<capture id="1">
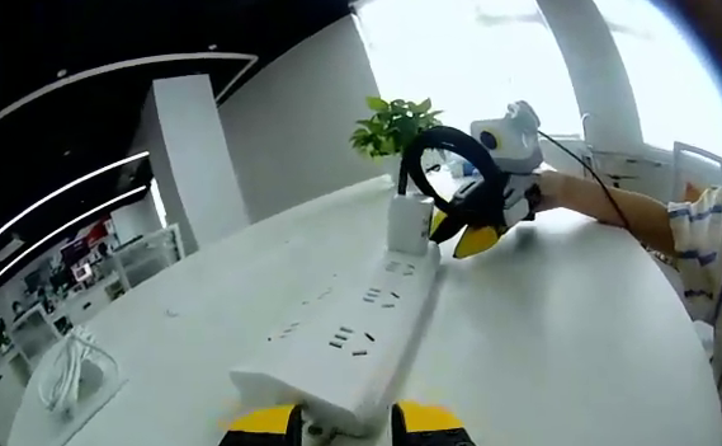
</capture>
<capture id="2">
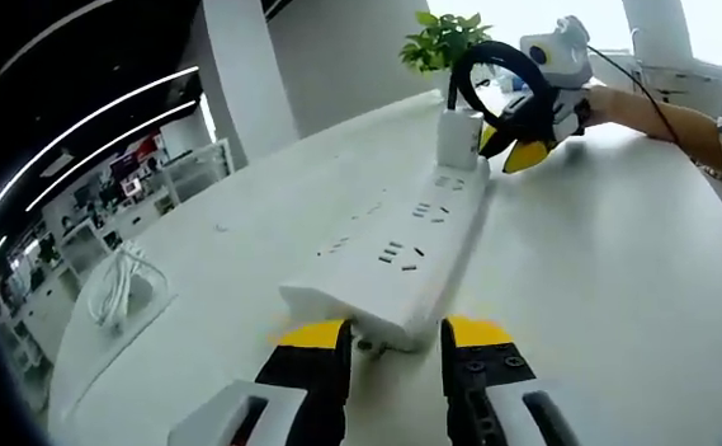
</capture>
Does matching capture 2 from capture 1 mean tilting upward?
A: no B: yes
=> A
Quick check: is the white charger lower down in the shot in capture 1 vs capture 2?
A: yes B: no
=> A
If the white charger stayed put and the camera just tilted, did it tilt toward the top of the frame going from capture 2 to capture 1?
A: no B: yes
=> B
